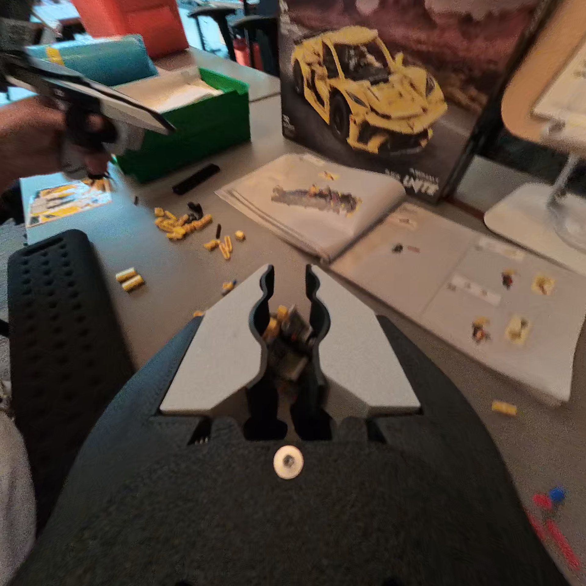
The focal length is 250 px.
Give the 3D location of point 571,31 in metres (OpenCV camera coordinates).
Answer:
(0.271, -0.255, 0.239)

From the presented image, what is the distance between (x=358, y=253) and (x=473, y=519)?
0.318 meters

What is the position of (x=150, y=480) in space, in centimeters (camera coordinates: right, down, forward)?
(-2.7, 3.6, 4.7)

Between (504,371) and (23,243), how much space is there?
2.228 metres

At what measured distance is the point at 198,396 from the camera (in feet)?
0.217

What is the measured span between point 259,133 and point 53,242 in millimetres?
470

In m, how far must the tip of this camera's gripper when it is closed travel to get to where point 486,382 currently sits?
0.228

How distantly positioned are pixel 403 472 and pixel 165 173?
0.594m

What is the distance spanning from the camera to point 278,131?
0.591 metres

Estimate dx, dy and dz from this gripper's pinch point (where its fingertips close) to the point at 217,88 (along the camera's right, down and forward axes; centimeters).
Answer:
(-17.6, -46.2, 42.3)

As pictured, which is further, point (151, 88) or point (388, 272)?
point (151, 88)

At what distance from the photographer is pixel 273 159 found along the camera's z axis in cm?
51.3

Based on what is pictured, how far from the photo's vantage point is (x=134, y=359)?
10.52 inches

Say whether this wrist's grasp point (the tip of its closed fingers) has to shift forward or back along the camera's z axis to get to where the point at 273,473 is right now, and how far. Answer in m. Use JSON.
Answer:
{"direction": "back", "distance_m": 0.104}

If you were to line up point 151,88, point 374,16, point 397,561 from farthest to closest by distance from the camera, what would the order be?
point 151,88 > point 374,16 > point 397,561

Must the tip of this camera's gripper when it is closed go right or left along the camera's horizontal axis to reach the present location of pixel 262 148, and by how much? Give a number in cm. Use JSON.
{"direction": "left", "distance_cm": 6.7}

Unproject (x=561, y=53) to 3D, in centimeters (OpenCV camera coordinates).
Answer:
(26.9, -24.1, 24.7)

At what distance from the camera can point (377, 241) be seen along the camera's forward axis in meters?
0.350

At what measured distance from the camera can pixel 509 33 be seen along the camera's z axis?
0.807ft

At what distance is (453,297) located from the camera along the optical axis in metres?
0.292

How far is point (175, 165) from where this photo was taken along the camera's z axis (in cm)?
49.6

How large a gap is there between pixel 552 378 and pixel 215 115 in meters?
0.634

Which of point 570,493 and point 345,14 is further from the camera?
point 345,14

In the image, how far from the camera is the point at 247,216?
40.5 cm

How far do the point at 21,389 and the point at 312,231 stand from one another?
1.173 ft

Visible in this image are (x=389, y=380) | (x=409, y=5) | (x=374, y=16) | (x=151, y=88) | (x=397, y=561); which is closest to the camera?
(x=397, y=561)
